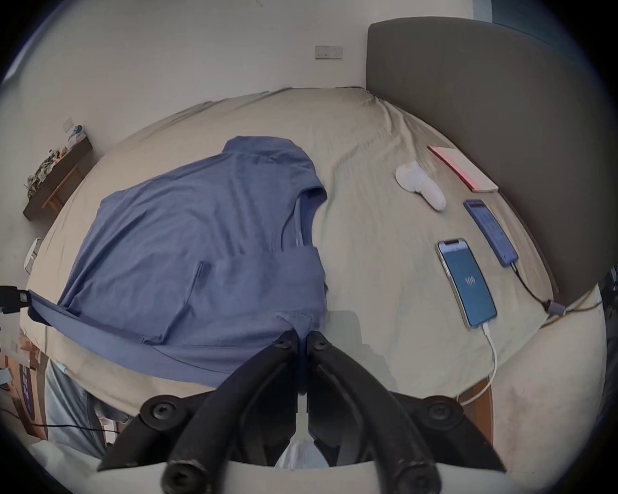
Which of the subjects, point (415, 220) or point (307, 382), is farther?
point (415, 220)

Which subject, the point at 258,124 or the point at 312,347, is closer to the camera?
the point at 312,347

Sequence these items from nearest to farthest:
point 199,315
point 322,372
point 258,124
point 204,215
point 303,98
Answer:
point 322,372, point 199,315, point 204,215, point 258,124, point 303,98

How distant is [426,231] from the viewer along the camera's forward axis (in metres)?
0.291

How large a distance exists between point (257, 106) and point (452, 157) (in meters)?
0.818

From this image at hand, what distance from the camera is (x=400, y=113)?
2.150 ft

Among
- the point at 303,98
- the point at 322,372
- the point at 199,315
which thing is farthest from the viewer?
the point at 303,98

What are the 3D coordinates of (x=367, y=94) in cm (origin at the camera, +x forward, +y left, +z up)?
(88.3, -34.8, 89.2)

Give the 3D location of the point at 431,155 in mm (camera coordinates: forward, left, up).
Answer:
(445, -349, 260)

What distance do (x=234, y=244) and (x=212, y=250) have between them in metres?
0.035

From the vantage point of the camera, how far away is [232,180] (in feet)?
1.167

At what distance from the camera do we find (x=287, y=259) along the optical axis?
0.246 m

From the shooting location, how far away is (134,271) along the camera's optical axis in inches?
8.92

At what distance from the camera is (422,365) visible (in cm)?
17.5

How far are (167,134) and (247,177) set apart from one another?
2.445ft

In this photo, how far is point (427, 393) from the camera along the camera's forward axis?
15.3 centimetres

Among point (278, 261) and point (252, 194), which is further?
point (252, 194)

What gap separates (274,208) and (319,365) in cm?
27.3

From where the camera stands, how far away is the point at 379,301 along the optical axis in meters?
0.227

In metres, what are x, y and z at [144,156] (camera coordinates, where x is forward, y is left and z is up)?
(0.545, 0.667, 0.375)

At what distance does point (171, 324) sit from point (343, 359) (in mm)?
219

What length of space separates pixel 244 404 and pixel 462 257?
1.126 feet

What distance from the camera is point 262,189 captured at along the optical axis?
342 millimetres
